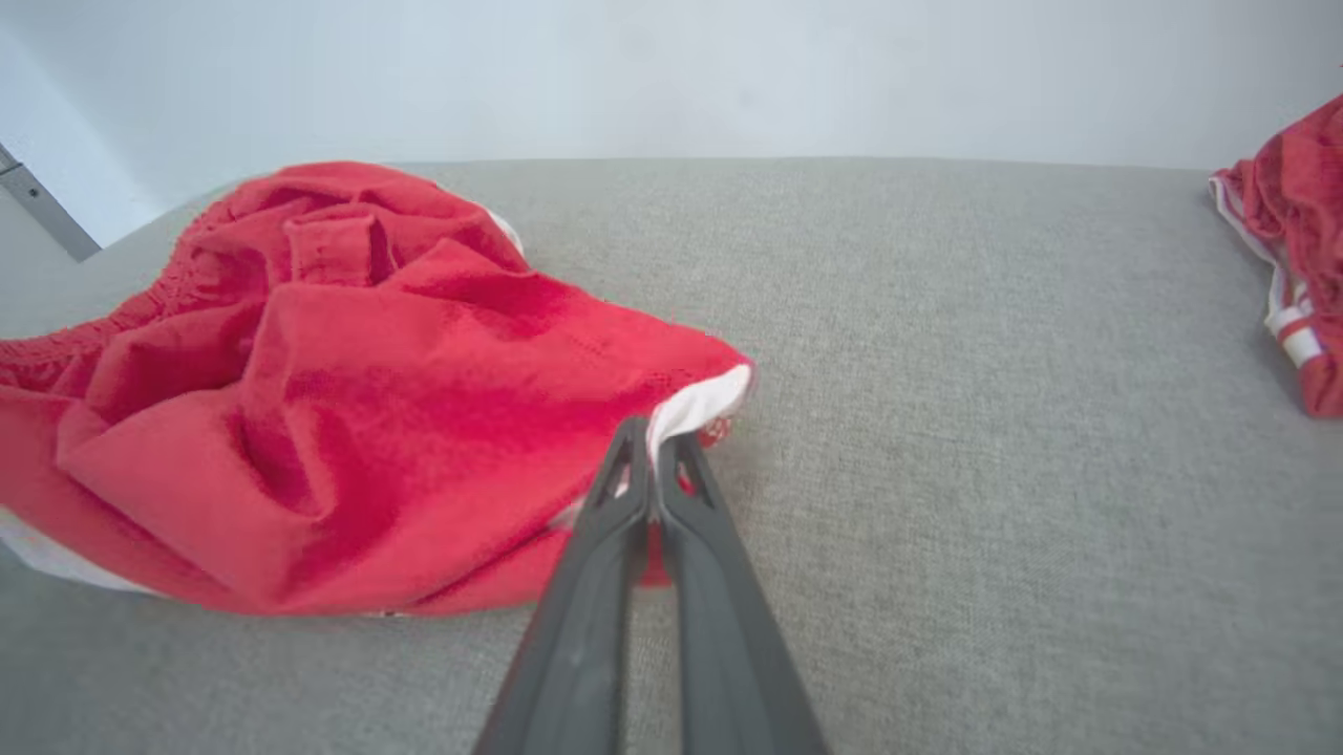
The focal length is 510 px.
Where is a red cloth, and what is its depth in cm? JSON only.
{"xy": [305, 441], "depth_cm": 12.7}
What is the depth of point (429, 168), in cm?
41.1
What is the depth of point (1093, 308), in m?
0.19
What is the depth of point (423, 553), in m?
0.13
